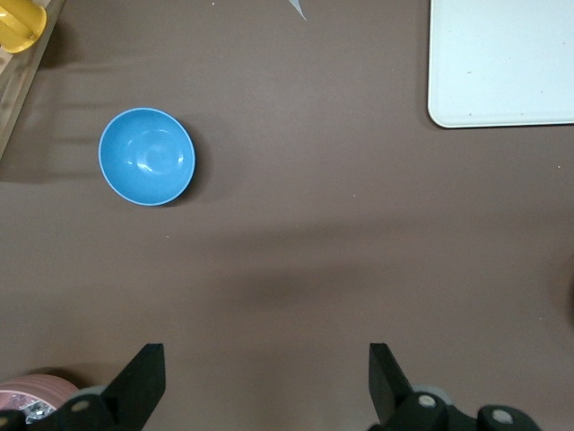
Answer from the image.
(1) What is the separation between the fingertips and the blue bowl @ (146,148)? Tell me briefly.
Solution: About 43.9 cm straight-line.
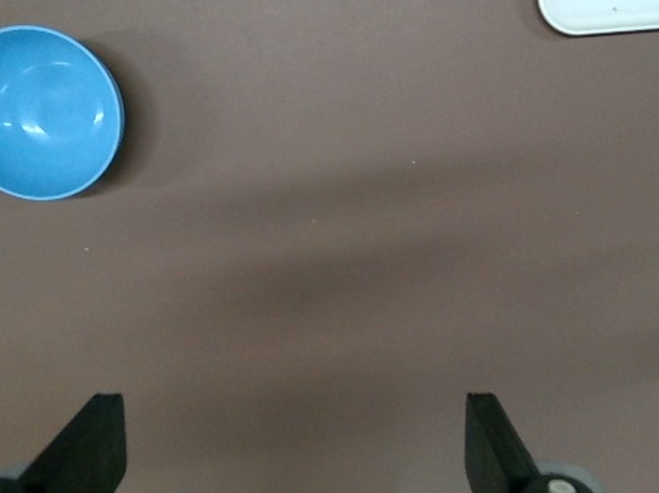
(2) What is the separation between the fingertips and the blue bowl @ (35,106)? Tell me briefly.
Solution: About 41.7 cm straight-line.
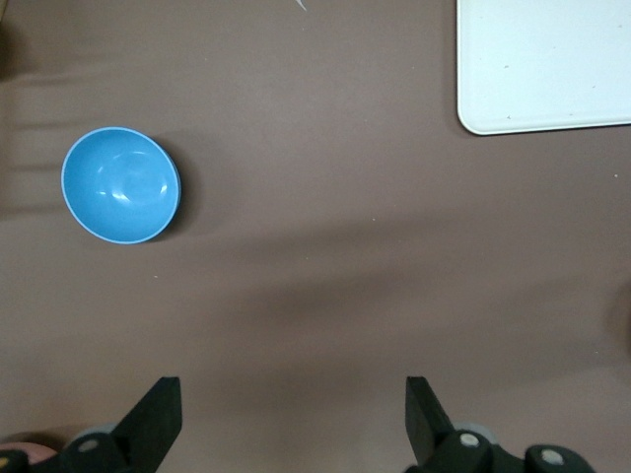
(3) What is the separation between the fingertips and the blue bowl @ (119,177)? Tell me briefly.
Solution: About 41.4 cm straight-line.
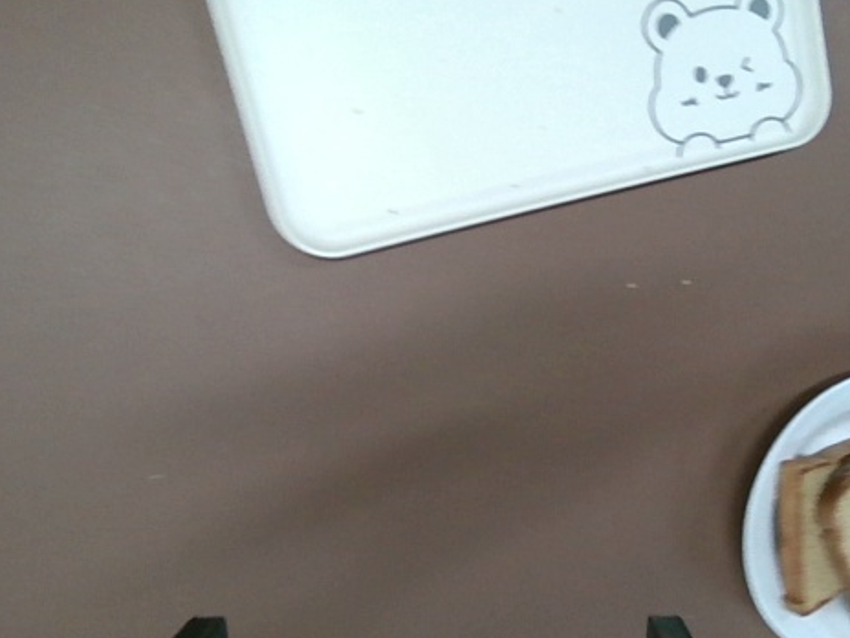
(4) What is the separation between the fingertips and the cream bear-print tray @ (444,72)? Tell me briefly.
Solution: About 35.5 cm straight-line.
